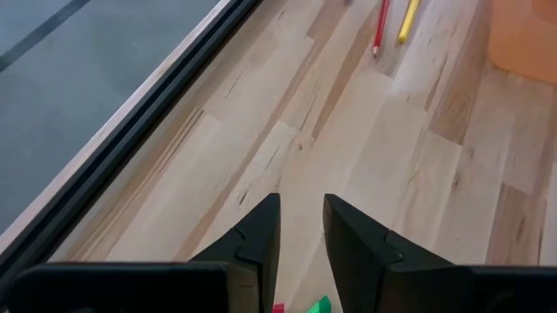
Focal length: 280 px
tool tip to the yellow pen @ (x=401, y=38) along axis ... 26.8 cm
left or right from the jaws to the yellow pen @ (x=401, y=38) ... right
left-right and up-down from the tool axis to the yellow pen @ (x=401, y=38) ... 13.4 cm right; 7.6 cm up
